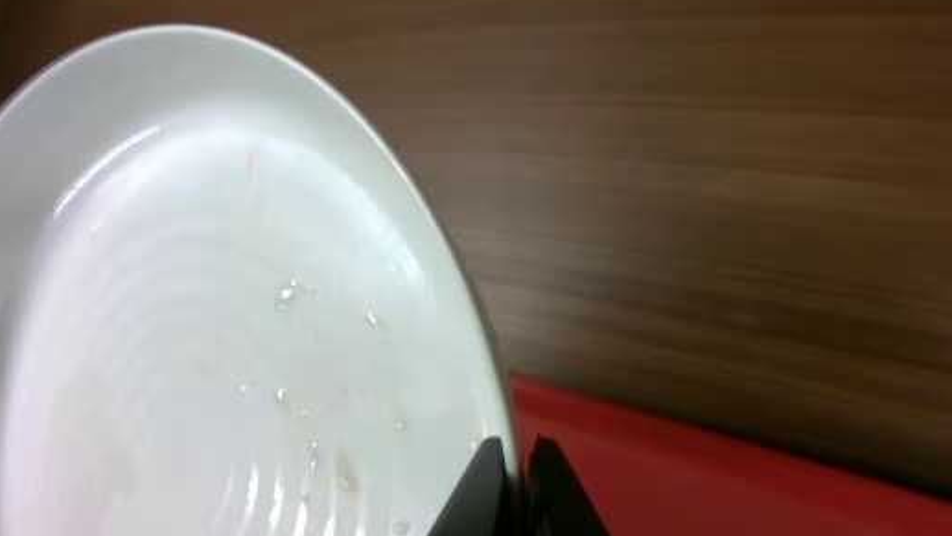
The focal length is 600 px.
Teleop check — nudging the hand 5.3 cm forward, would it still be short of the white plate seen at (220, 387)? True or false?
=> False
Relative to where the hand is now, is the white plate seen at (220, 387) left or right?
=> Left
